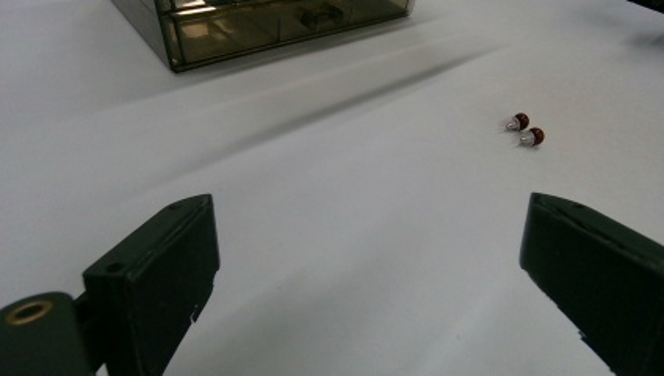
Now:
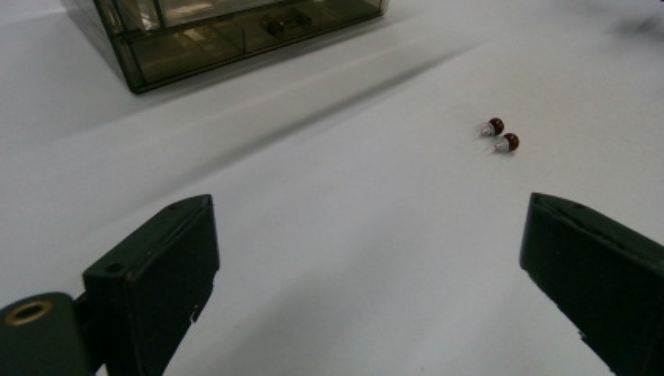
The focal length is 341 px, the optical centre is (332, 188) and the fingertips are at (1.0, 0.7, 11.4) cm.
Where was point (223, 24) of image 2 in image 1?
[259, 12]
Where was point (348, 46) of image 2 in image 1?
[375, 41]
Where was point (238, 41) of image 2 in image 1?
[273, 30]
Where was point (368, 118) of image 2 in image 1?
[396, 108]
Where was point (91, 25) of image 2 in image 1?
[138, 5]
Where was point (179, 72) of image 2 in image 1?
[216, 55]
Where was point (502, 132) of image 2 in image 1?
[527, 127]
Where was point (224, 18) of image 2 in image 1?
[262, 6]
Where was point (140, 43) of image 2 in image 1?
[183, 22]
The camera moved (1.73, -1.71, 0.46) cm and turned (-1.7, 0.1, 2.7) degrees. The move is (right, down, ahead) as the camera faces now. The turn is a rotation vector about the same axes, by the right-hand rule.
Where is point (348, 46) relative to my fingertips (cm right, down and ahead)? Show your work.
Match in image 1: (375, 41)
Lens distortion: small
Without the rotation = (375, 41) rotated by (1.7, -0.1, -2.7) degrees = (368, 27)
Shift in x = 368 - 348 = 20 px
Pixels from centre = 368 - 332 = 36 px
Depth = (focal length × move right - pixels from centre × move ahead) / shift = (341 × 1.73 - 36 × 0.46) / 20 = (589.93 - 16.56) / 20 = 573.37 / 20 = 28.7 cm
Right of the camera = (x - centre x) × depth / focal length = (348 - 332) × 28.7 / 341 = 1.3 cm
Down from the camera = (y - centre y) × depth / focal length = (46 - 188) × 28.7 / 341 = -12.0 cm
Offset = (right, down, depth) - fingertips = (1.3, -12.0, 28.7) - (1.0, 0.7, 11.4) = (0.3, -12.7, 17.3) cm
Is that point where the fingertips would close? no
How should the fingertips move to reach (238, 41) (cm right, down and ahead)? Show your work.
Match in image 1: (273, 30)
Lens distortion: small
Without the rotation = (273, 30) rotated by (1.7, -0.1, -2.7) degrees = (264, 21)
Shift in x = 264 - 238 = 26 px
Pixels from centre = 264 - 332 = -68 px
Depth = (focal length × move right - pixels from centre × move ahead) / shift = (341 × 1.73 - (-68) × 0.46) / 26 = (589.93 - (-31.28)) / 26 = 621.21 / 26 = 23.9 cm
Right of the camera = (x - centre x) × depth / focal length = (238 - 332) × 23.9 / 341 = -6.6 cm
Down from the camera = (y - centre y) × depth / focal length = (41 - 188) × 23.9 / 341 = -10.3 cm
Offset = (right, down, depth) - fingertips = (-6.6, -10.3, 23.9) - (1.0, 0.7, 11.4) = (-7.6, -11.0, 12.5) cm
Is that point where the fingertips would close? no
